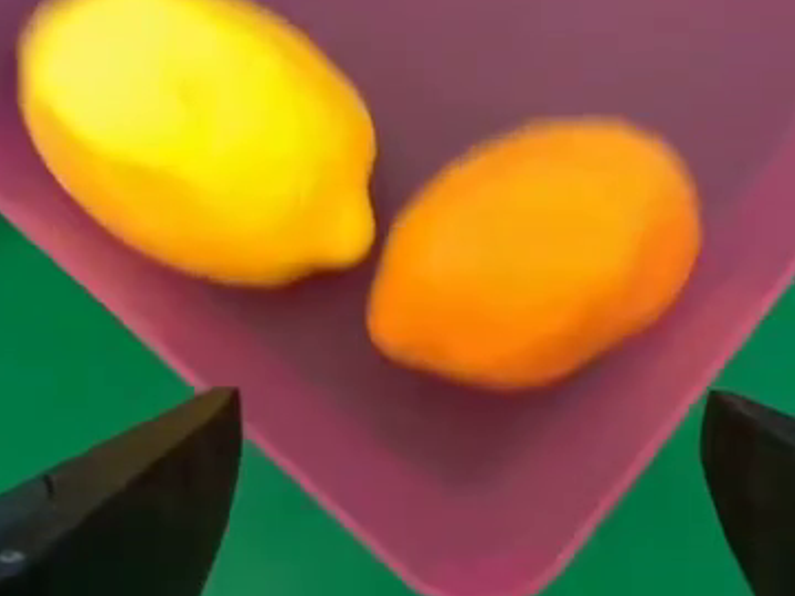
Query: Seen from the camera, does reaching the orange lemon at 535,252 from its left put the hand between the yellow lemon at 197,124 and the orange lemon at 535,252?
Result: yes
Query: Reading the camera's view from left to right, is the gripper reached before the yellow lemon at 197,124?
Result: no
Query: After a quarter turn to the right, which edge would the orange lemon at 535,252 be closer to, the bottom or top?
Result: bottom
